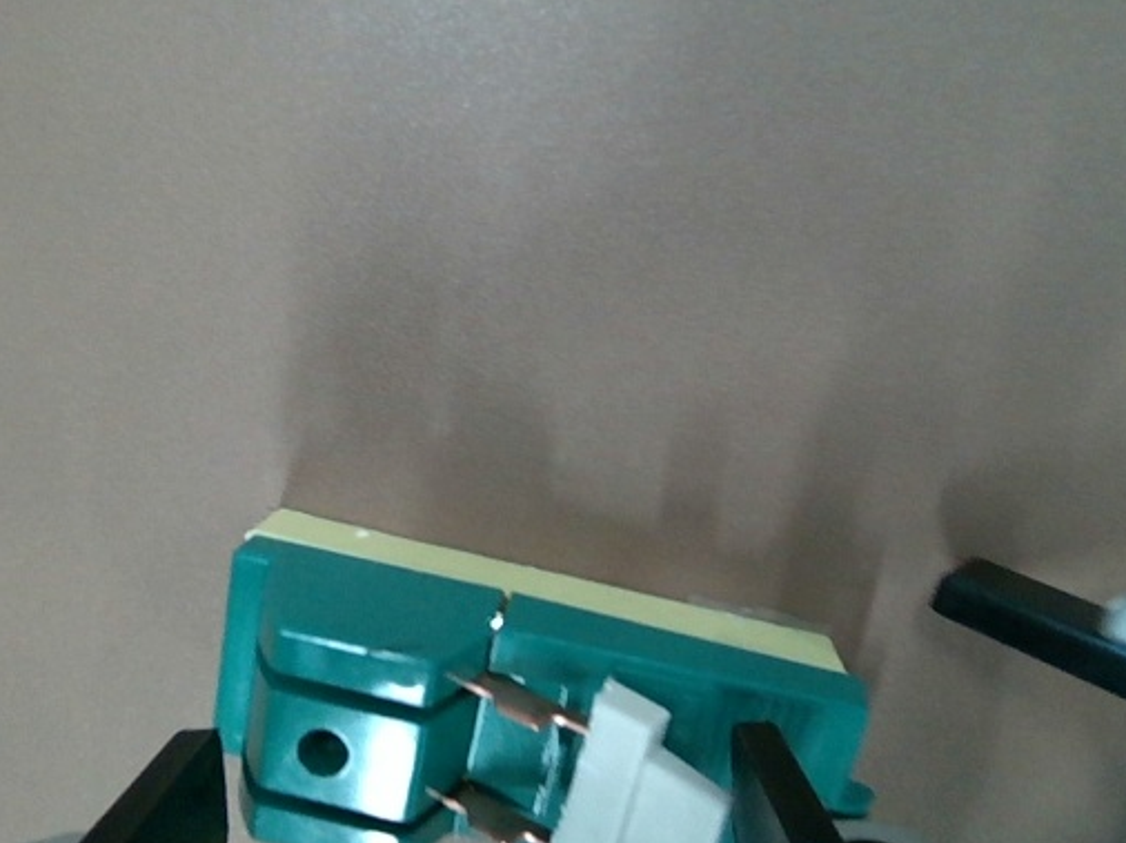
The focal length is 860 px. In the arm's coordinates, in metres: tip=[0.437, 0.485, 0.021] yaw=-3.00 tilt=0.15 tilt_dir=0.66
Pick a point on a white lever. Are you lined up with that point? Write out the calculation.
White lever: at (633, 837)
Going straight down, the gripper lands at: (480, 739)
Offset right in the image ≈ 0.030 m
Offset up in the image ≈ 0.002 m
Image right, in the arm's axes = (cos(yaw), sin(yaw)) = (cos(-3.00), sin(-3.00)) = (-0.990, -0.141)
Image up, in the arm's axes = (-sin(yaw), cos(yaw)) = (0.141, -0.990)
Move = offset right × image right + offset up × image up = 0.030 × (-0.990, -0.141) + 0.002 × (0.141, -0.990) = (-0.029, -0.006) m
Goal = tip + move = (0.437, 0.485) + (-0.029, -0.006) = (0.408, 0.479) m
Distance to move = √((-0.029)² + (-0.006)²) = 0.030 m
Lined up (within 0.02 m)? 0.030 ≥ 0.02, so no
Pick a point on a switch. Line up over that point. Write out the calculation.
Switch: at (377, 670)
Going straight down, the gripper lands at: (480, 739)
Offset right in the image ≈ -0.011 m
Offset up in the image ≈ 0.026 m
Image right, in the arm's axes = (cos(yaw), sin(yaw)) = (cos(-3.00), sin(-3.00)) = (-0.990, -0.141)
Image up, in the arm's axes = (-sin(yaw), cos(yaw)) = (0.141, -0.990)
Move = offset right × image right + offset up × image up = -0.011 × (-0.990, -0.141) + 0.026 × (0.141, -0.990) = (0.015, -0.024) m
Goal = tip + move = (0.437, 0.485) + (0.015, -0.024) = (0.452, 0.461) m
Distance to move = √(0.015² + (-0.024)²) = 0.028 m
Lined up before the move (within 0.02 m)? 0.028 ≥ 0.02, so no
